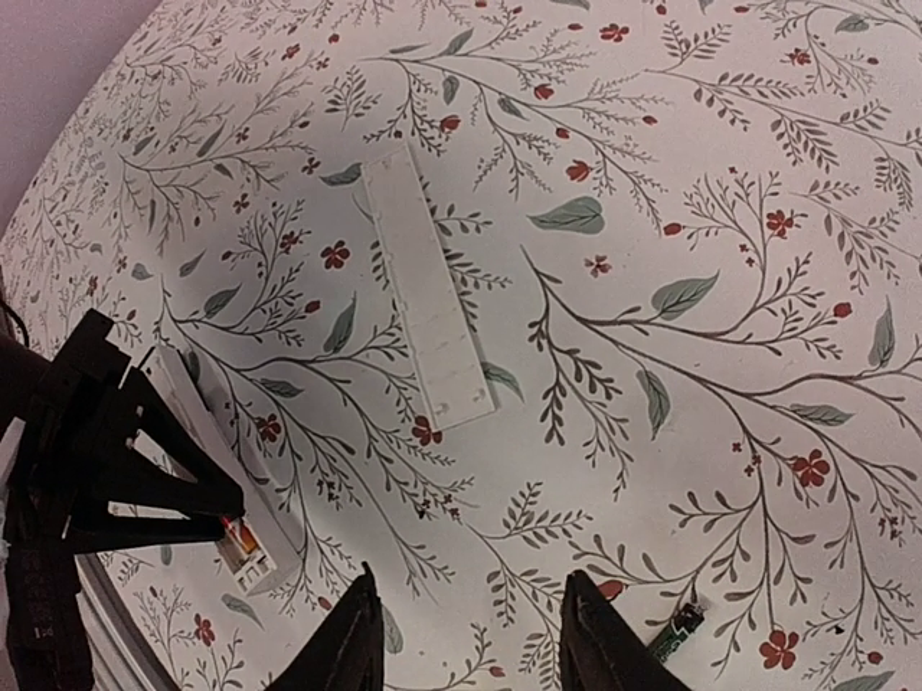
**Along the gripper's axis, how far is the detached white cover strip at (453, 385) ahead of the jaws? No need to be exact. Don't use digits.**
Twelve centimetres.

